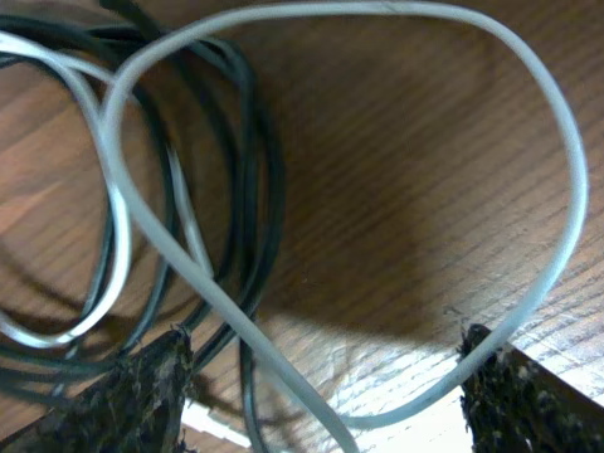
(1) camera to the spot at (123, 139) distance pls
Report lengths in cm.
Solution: 14.2 centimetres
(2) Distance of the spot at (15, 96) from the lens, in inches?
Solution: 6.0 inches
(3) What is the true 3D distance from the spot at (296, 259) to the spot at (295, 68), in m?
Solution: 0.060 metres
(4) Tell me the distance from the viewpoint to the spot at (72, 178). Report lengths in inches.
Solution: 5.8 inches
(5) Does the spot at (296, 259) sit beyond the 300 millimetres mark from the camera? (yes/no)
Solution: no
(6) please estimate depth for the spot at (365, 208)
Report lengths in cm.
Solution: 12.4 centimetres
